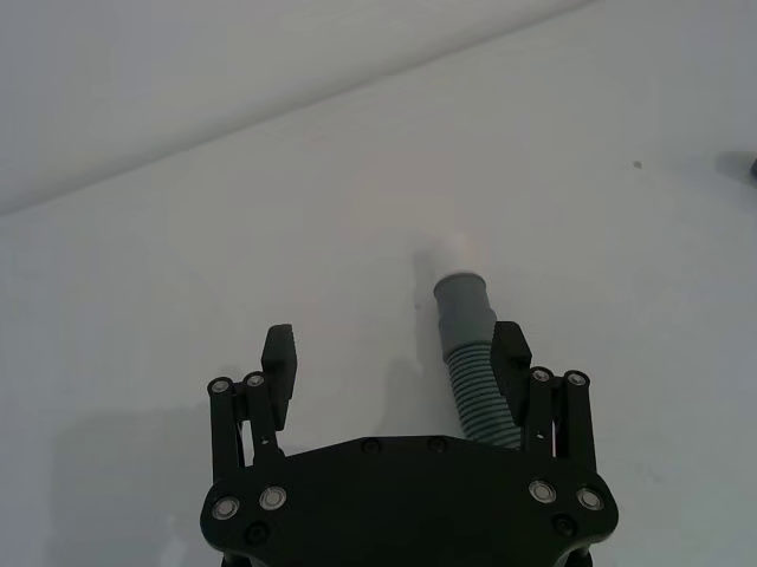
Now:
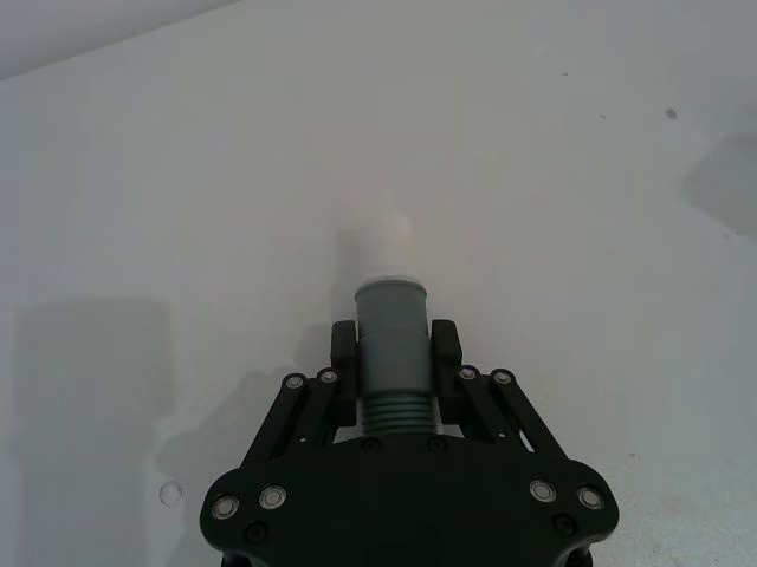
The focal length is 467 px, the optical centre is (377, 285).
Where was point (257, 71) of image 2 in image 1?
[333, 171]
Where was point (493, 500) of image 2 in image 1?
on the gripper
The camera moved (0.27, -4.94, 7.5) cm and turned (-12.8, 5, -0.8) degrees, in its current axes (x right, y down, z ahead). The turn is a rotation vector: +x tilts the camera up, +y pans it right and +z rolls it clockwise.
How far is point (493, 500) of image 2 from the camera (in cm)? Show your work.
In image 1: it moves with the camera, so can't triangulate
Estimated depth ≈ 9.4 cm
